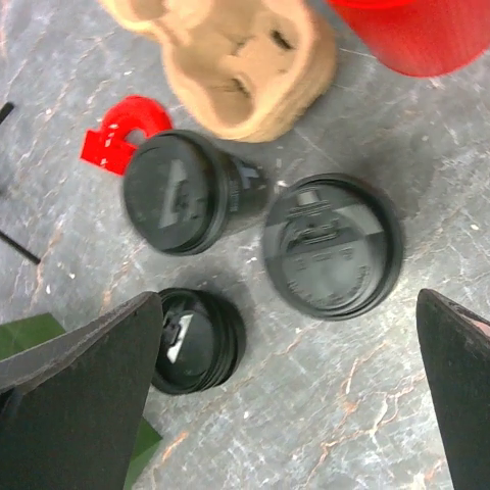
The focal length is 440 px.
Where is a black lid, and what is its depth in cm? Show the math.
Pixel: (332, 239)
Opposite edges: (322, 174), (343, 319)
Size in the image = sqrt((343 - 322)**2 + (319 - 174)**2) = 147 px
True size ~ 8.7 cm
Depth = focal length * true size / size in the image = 440 * 8.7 / 147 = 26.0 cm
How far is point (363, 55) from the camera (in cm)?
34.0
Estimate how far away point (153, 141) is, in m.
0.304
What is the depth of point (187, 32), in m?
0.316
